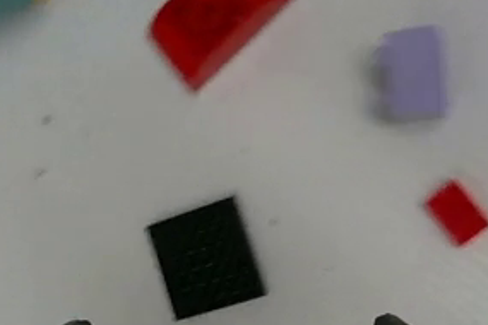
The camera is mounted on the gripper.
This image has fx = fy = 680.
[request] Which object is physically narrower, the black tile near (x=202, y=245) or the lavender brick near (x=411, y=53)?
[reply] The lavender brick.
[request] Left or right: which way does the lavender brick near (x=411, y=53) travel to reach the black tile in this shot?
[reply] Left.
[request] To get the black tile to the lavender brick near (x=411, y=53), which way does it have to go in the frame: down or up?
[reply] Up.
